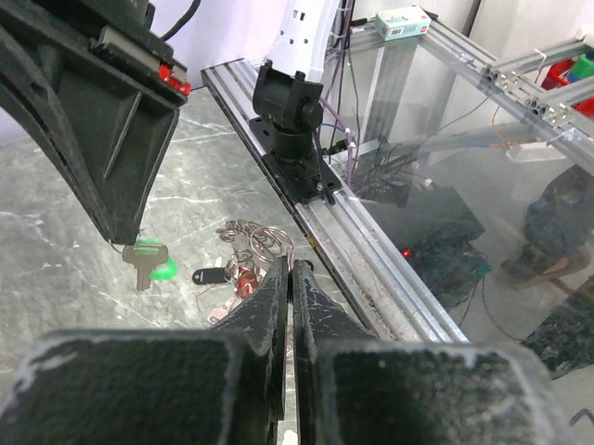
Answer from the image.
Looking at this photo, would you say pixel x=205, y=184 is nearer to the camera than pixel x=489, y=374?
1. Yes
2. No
2
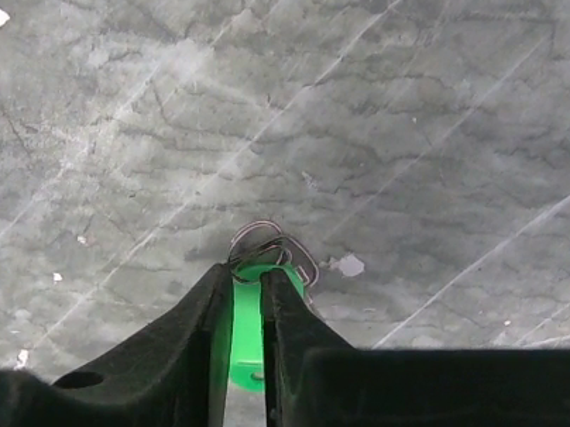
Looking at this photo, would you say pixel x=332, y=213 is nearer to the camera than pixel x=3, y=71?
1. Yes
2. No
2
